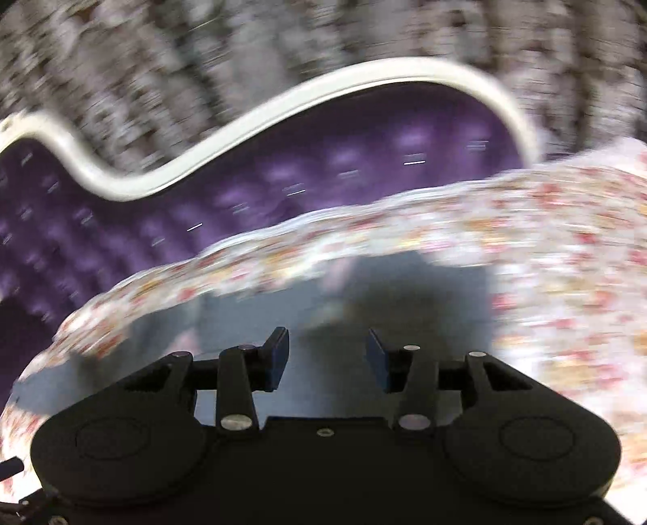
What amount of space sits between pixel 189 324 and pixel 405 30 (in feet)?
1.591

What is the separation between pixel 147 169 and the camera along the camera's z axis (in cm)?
48.1

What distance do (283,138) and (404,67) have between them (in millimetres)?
203

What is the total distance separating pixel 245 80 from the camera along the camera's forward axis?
377mm

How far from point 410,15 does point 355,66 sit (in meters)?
0.119

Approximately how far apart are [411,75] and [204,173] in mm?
347

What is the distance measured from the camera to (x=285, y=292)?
306 mm

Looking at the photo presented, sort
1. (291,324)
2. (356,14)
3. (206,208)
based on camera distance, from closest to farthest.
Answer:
(291,324), (356,14), (206,208)

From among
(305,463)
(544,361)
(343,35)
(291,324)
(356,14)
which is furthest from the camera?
(343,35)

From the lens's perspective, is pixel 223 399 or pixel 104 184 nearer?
pixel 223 399

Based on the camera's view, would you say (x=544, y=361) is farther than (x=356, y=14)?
No

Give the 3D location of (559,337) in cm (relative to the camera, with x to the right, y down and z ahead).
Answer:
(16.9, 5.4, 16.6)

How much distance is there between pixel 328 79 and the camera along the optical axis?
1.203 feet

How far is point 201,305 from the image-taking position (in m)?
0.338

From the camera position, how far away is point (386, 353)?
9.5 cm

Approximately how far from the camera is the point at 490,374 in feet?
0.252

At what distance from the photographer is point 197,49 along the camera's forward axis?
13.17 inches

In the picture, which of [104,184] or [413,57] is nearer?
[413,57]

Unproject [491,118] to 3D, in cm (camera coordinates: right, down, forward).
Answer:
(24.1, -21.2, 35.6)

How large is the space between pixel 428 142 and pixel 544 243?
21.4 cm

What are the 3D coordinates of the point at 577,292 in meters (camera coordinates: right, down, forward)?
(0.207, 0.024, 0.185)

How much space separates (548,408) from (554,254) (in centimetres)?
24.4

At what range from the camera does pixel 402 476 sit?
4.2 centimetres
